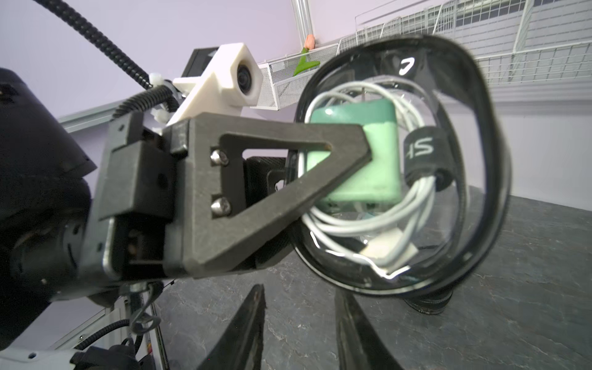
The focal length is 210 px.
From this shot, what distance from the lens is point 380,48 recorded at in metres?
0.086

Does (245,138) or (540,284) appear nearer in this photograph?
(245,138)

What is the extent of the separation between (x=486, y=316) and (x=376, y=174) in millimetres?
394

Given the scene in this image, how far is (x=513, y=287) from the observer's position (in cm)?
33.1

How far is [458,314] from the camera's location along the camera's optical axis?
12.59 inches

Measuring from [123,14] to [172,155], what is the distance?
1.833ft

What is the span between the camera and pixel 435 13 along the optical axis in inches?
17.36

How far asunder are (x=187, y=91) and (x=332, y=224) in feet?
0.348

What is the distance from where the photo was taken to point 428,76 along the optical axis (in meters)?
0.078

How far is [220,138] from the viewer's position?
0.261 feet

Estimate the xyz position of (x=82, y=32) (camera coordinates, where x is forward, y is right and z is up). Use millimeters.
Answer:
(110, -115, 73)

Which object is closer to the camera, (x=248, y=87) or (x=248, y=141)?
(x=248, y=141)

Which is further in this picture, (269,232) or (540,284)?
(540,284)

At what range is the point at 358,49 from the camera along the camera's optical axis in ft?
0.298

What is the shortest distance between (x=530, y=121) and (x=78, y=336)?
1.069 metres

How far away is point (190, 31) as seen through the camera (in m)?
0.506

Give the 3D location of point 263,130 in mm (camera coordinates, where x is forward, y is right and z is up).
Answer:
(82, -13, 18)

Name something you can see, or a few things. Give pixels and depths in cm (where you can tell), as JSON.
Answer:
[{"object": "mint-green charger block", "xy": [381, 179], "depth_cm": 7.6}, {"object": "round black-rimmed case", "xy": [474, 191]}, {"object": "coiled white cable", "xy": [416, 208]}, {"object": "black strap", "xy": [419, 147]}]
